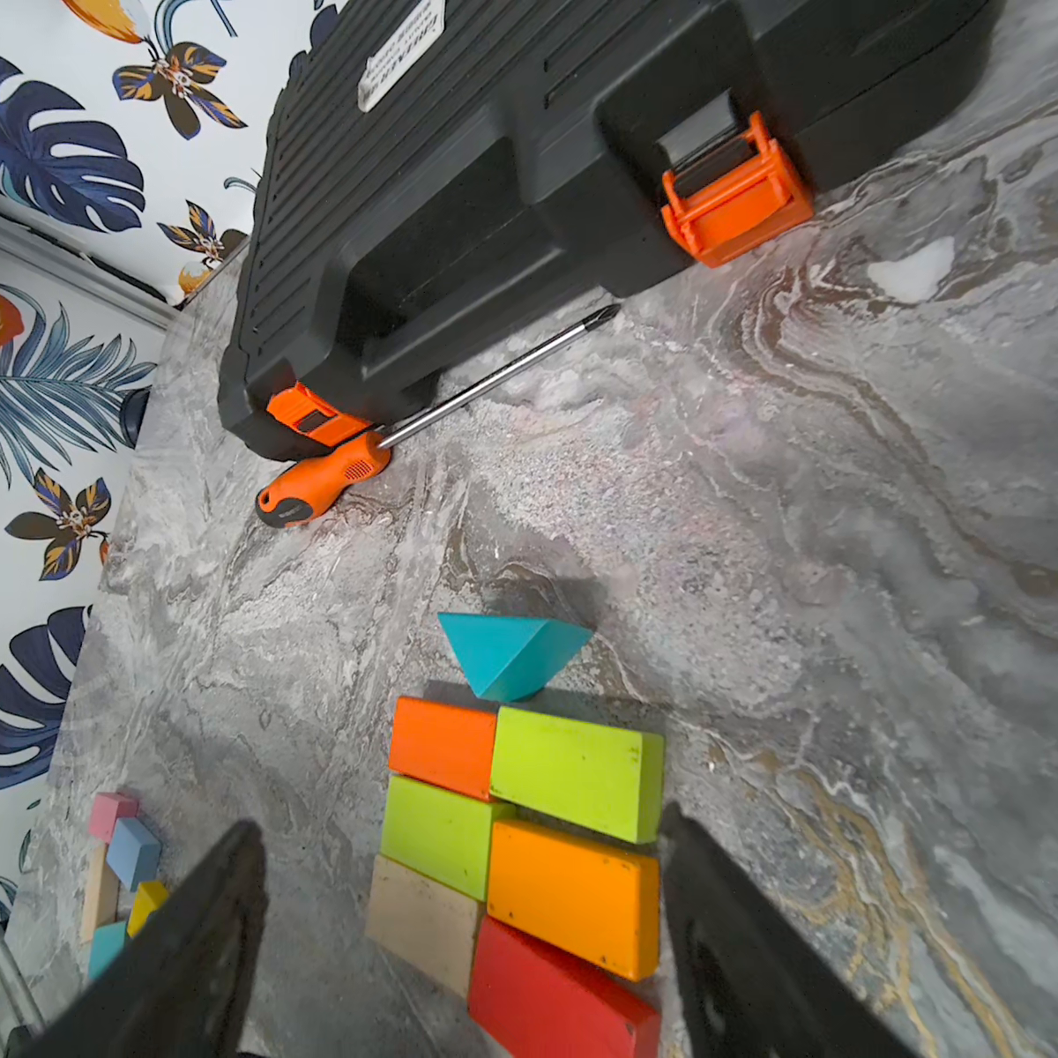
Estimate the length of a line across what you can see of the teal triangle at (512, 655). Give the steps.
True size ≈ 3.2 cm
Edge pixels: (510, 701), (515, 618)
Size in pixels = √((515 - 510)² + (701 - 618)²) = 83 px
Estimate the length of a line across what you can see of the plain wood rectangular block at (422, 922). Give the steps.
True size ≈ 3.2 cm
Edge pixels: (405, 960), (441, 884)
Size in pixels = √((441 - 405)² + (960 - 884)²) = 84 px
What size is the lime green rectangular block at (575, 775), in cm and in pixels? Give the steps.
True size ≈ 6.2 cm
Edge pixels: (492, 760), (662, 791)
Size in pixels = √((662 - 492)² + (791 - 760)²) = 173 px
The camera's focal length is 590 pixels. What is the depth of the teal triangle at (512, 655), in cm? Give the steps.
Depth = focal length · true size / size in pixels = 590 · 3.2 / 83 = 22.7 cm
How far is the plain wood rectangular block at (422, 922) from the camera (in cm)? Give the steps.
Depth = focal length · true size / size in pixels = 590 · 3.2 / 84 = 22.5 cm
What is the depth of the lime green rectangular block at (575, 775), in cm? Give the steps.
Depth = focal length · true size / size in pixels = 590 · 6.2 / 173 = 21.1 cm
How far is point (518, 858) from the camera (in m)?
0.205
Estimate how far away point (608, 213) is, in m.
0.203
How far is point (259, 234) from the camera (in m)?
0.382
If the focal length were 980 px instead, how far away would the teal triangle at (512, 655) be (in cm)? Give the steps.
Depth = focal length · true size / size in pixels = 980 · 3.2 / 83 = 37.8 cm
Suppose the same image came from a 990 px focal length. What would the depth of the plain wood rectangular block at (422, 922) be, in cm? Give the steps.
Depth = focal length · true size / size in pixels = 990 · 3.2 / 84 = 37.7 cm
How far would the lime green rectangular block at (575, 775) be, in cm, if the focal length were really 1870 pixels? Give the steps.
Depth = focal length · true size / size in pixels = 1870 · 6.2 / 173 = 67.0 cm
